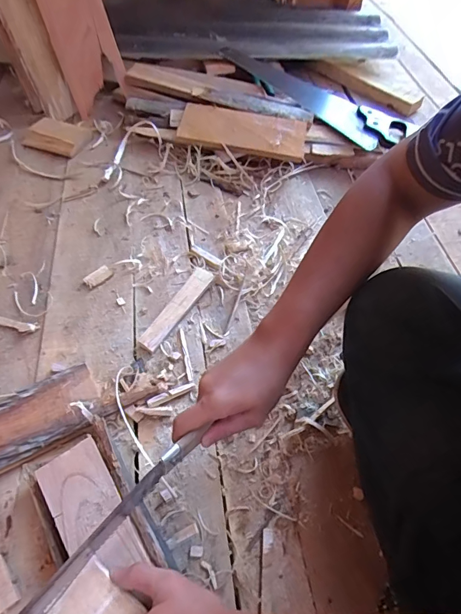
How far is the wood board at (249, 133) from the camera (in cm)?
77.9
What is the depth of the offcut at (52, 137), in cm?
81.3
